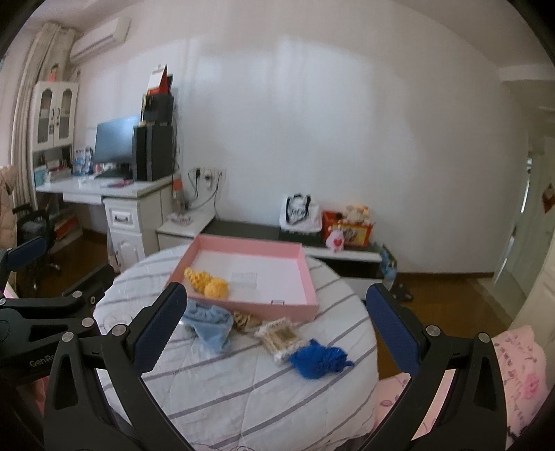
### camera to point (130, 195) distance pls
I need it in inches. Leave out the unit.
39.2

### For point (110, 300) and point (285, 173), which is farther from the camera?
point (285, 173)

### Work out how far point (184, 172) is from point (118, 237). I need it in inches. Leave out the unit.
27.4

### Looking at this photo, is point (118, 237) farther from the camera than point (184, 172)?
no

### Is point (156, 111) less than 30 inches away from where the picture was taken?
no

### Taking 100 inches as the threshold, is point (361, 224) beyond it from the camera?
no

